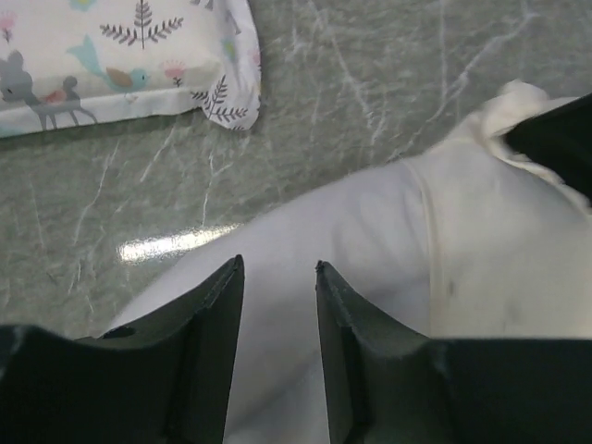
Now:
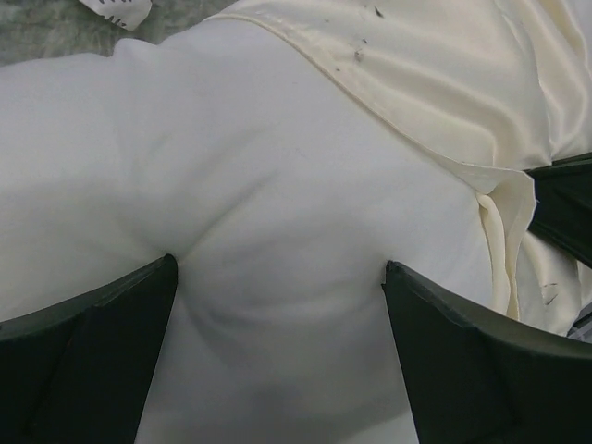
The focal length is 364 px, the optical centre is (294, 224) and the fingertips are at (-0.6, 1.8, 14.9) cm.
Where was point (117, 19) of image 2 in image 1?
[238, 127]
